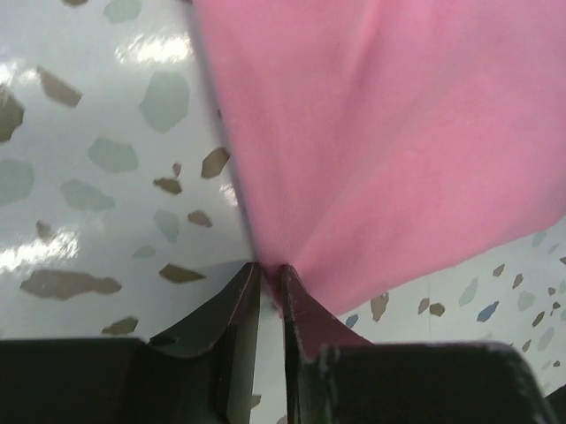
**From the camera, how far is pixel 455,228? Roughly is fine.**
19 cm

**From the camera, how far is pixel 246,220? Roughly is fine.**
14 cm

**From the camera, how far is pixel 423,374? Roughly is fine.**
3 cm

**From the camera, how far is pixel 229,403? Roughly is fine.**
7 cm

